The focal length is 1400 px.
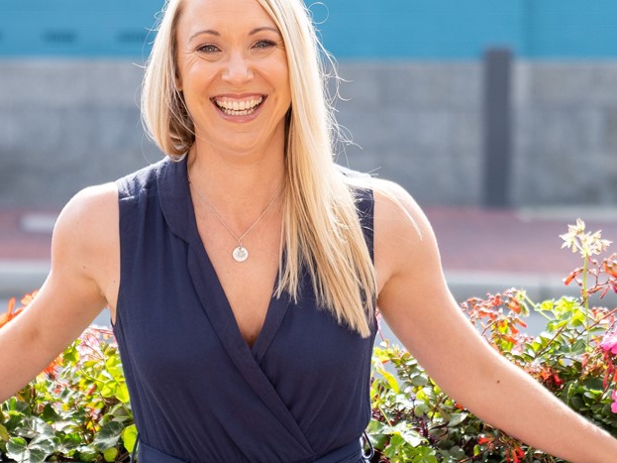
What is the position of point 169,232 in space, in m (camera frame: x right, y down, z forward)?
(-0.25, 0.00, 2.49)

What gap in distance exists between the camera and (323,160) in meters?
2.48

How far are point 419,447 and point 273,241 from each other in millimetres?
525

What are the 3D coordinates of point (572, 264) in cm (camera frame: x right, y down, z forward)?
(175, 22, 936)

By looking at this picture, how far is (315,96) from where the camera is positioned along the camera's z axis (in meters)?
2.46

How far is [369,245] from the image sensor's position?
250 cm

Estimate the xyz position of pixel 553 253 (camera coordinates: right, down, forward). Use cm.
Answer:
(169, 15, 975)

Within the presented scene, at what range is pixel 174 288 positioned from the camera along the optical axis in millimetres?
2423

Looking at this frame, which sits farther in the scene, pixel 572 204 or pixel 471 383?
pixel 572 204

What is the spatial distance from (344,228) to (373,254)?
7 centimetres

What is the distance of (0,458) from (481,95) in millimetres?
9568

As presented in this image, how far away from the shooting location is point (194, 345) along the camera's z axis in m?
2.36

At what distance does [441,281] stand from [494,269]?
673cm

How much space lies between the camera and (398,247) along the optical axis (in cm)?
250

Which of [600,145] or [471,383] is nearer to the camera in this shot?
[471,383]

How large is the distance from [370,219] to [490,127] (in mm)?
9576

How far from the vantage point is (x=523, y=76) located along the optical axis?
1200cm

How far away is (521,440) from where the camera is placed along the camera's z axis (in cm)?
260

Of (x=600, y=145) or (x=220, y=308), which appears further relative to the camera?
(x=600, y=145)

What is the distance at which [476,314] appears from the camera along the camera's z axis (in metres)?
3.04

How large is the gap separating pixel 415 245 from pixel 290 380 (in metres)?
0.34
